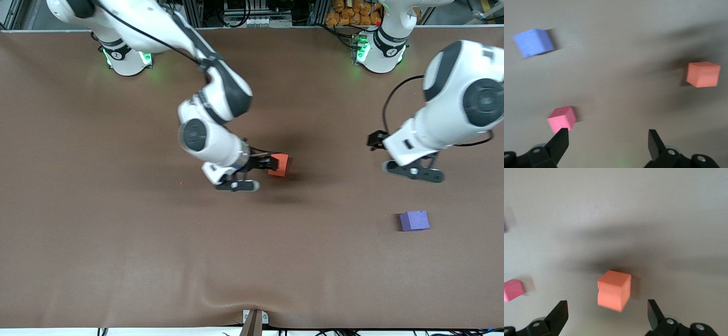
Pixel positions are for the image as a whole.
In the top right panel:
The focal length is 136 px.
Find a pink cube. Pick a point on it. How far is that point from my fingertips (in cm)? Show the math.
Where the fingertips would meet: at (608, 136), depth ≈ 16.4 cm
Pink cube: at (562, 118), depth ≈ 42.4 cm
Forward = object depth − fingertip depth = 42.4 − 16.4 = 26.0 cm
Right of the fingertips ≈ -16.3 cm
Down from the fingertips ≈ 4.1 cm
Total distance = √(forward² + right² + down²) = √(26.0² + (-16.3)² + 4.1²) = 31.0 cm
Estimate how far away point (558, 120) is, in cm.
42.6
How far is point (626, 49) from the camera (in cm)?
41.5
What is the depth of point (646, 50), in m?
0.417
